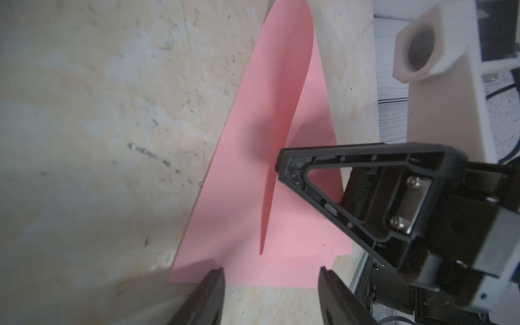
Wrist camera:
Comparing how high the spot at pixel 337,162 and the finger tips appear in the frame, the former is higher.
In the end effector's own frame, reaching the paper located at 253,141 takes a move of 0.7 cm left, 5.1 cm up and 5.0 cm forward.
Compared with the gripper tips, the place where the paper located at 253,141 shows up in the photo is higher.
